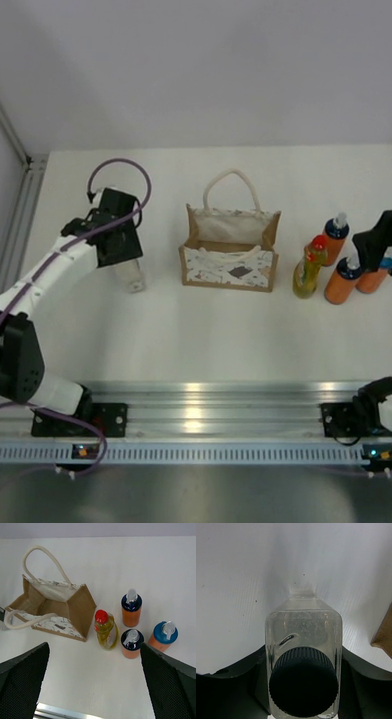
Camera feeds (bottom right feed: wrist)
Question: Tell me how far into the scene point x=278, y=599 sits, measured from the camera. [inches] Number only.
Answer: 9.7

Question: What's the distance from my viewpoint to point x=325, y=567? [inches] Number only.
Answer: 9.2

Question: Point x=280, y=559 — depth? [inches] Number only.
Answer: 9.2

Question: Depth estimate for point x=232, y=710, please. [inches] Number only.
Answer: 2.4

